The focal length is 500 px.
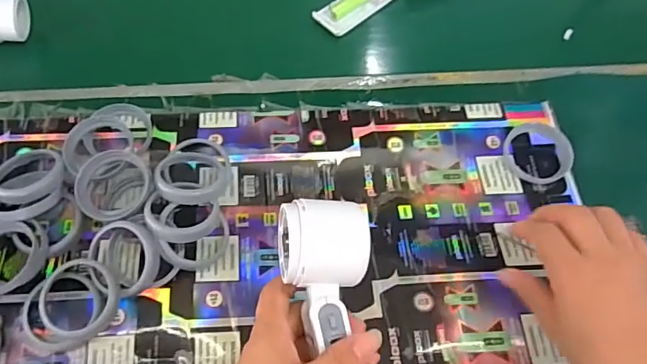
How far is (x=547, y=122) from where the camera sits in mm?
496

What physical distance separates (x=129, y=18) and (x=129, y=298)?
3.870ft

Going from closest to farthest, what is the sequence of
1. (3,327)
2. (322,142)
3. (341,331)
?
(341,331) → (3,327) → (322,142)

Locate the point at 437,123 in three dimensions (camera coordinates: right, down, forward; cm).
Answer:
(10.9, -5.6, 49.5)

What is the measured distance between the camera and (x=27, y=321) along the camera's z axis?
1.197 feet

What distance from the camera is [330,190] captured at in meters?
0.455

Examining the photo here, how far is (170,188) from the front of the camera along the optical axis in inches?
15.75

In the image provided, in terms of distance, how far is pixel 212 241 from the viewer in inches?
16.40

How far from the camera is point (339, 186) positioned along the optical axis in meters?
0.457

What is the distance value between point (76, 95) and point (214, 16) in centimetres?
100.5

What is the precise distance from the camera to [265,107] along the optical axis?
48.4cm

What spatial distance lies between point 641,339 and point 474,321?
11.4cm

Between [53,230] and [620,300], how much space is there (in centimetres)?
43.0

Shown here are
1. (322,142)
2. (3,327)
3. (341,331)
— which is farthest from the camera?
(322,142)

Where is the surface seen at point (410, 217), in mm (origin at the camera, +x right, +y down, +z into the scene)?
(75, 31, 446)

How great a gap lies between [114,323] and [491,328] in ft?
0.967

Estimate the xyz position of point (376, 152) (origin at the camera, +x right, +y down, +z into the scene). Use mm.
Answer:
(48, -27, 471)

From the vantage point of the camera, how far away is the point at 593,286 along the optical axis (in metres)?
0.334

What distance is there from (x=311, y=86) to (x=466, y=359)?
0.935 ft

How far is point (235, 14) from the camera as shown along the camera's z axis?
1383 mm

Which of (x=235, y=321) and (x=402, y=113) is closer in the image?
(x=235, y=321)

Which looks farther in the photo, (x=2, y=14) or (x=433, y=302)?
(x=2, y=14)

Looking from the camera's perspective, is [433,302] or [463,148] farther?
[463,148]
